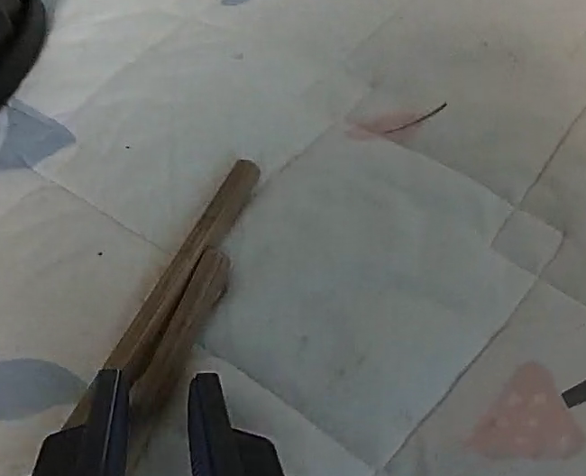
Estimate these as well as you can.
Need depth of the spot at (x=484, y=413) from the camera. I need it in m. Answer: around 0.119 metres
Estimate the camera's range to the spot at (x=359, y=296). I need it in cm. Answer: around 13.7 centimetres
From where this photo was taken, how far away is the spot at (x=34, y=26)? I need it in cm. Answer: around 19.5 centimetres
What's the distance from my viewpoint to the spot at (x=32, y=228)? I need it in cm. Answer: around 15.8 centimetres
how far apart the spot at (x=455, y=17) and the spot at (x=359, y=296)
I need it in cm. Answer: around 10.7 centimetres
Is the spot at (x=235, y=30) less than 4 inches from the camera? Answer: nope
